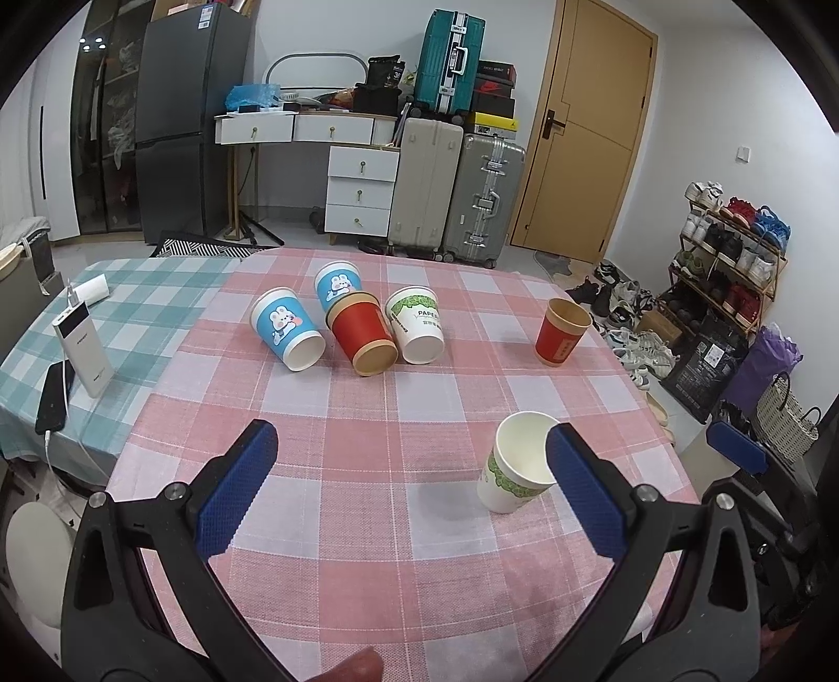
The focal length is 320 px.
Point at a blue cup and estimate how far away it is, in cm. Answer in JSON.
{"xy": [281, 320], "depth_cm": 34.9}
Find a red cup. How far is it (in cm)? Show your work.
Pixel: (359, 328)
Edges: (343, 297), (387, 368)
Span in pixels = √((387 - 343)² + (368 - 297)²) = 84 px
Actual span ≈ 10.2 cm
Distance from the camera = focal length × actual span / span in pixels = 320 × 10.2 / 84 = 38.9 cm
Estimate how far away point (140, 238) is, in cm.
153.2
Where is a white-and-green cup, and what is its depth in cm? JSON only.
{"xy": [517, 475], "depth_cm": 21.3}
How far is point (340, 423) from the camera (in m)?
0.321
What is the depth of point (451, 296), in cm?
57.4
